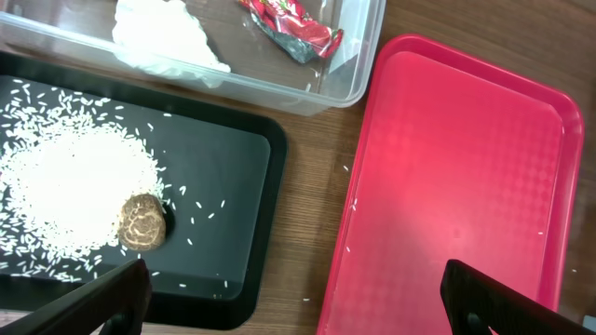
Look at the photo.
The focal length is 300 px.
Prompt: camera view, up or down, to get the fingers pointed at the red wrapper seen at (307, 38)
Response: up

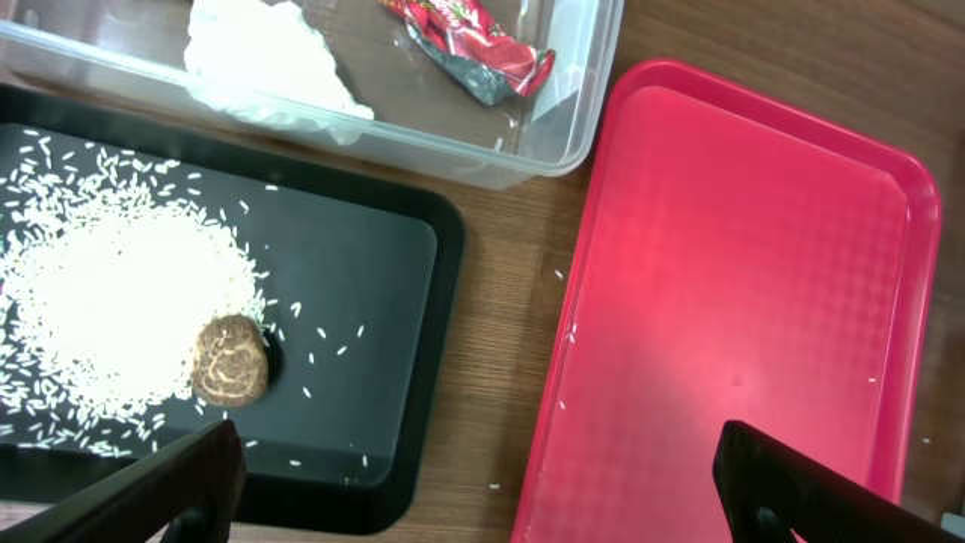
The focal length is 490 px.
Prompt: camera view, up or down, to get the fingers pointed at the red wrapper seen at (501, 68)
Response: up

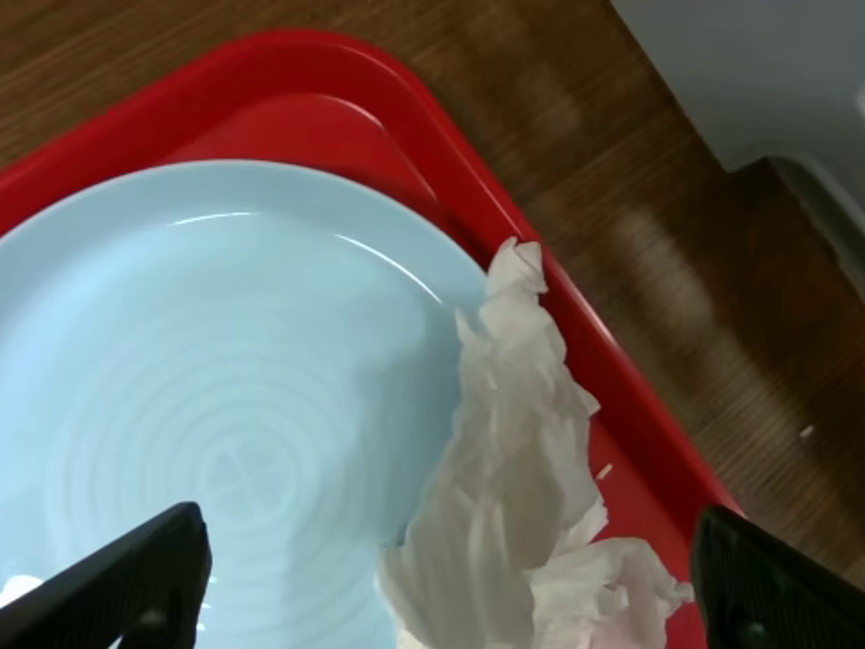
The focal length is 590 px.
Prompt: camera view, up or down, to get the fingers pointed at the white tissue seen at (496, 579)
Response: down

